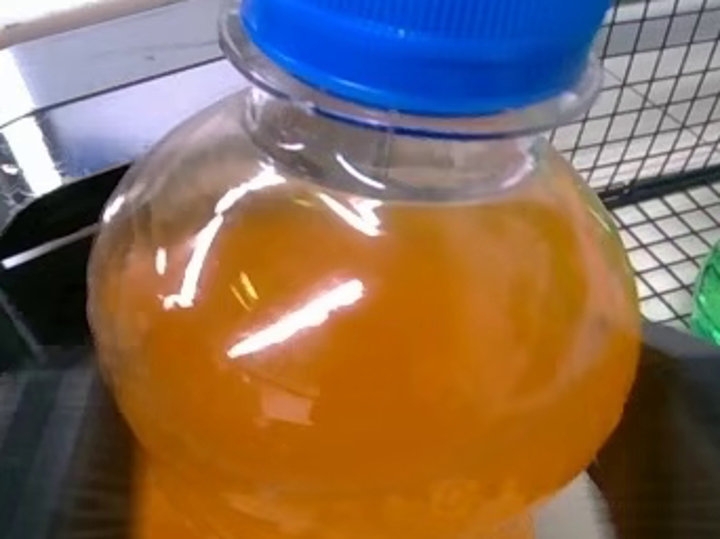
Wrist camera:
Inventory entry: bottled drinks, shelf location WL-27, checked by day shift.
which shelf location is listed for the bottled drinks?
WL-27
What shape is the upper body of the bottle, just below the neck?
Rounded, like a globe
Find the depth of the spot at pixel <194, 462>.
About 74mm
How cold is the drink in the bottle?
I can't tell its temperature from a photo.
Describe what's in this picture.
A close-up of a clear plastic bottle of orange liquid with a blue cap, with black wire mesh behind it.
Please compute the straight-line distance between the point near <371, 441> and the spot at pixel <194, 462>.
About 17mm
